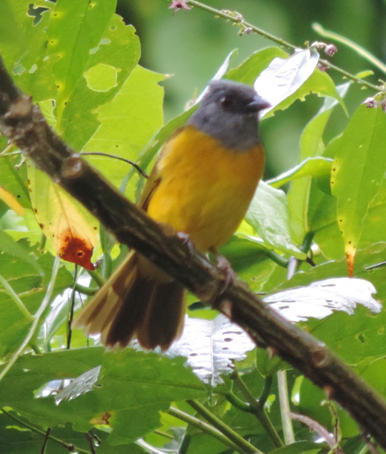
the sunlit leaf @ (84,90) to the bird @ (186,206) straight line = 8.9 cm
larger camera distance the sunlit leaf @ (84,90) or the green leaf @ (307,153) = The green leaf
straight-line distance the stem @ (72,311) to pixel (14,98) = 16.7 cm
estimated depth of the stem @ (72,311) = 45.8 cm
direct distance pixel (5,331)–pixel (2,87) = 16.8 cm
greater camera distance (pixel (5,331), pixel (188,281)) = Pixel (5,331)
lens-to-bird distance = 49.4 cm
